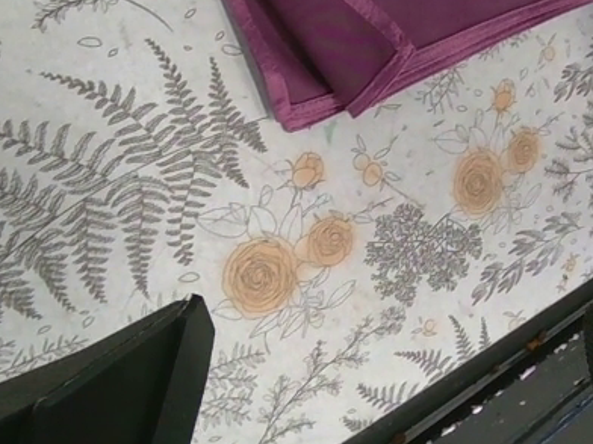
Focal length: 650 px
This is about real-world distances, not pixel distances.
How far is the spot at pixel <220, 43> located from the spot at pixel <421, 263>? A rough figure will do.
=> Estimated: 166 millimetres.
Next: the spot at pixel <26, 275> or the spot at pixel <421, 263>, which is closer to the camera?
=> The spot at pixel <26, 275> sits closer.
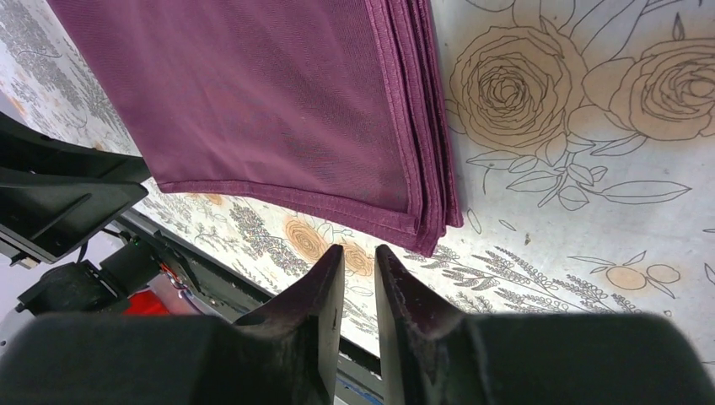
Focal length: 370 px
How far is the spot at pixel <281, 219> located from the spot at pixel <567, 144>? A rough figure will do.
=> Estimated: 188 millimetres.
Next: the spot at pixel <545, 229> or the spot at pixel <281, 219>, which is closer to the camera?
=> The spot at pixel <545, 229> sits closer.
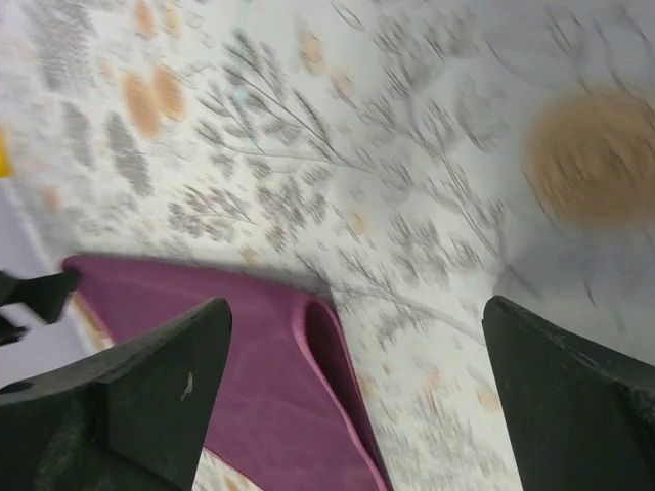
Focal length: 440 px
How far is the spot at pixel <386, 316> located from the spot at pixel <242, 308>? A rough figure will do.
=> Estimated: 119 millimetres.
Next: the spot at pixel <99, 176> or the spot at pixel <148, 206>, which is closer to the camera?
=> The spot at pixel <148, 206> sits closer.
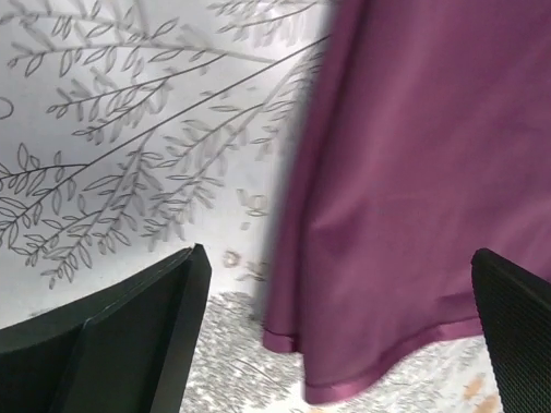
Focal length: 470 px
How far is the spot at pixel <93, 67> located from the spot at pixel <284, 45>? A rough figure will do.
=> Estimated: 59 millimetres.
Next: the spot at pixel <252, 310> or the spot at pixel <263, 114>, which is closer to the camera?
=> The spot at pixel <263, 114> sits closer.
